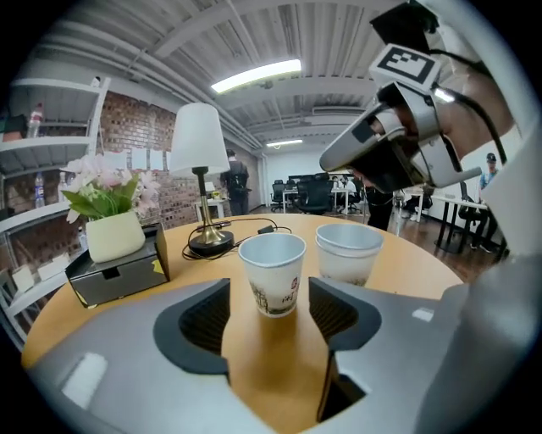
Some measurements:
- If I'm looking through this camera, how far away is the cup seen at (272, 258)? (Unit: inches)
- Approximately 6.5 in
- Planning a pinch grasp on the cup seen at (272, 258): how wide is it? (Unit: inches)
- Approximately 2.0 in
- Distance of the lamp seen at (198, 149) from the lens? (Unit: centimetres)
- Approximately 23.3 cm
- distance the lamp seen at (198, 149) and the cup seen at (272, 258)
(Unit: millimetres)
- Approximately 262 mm
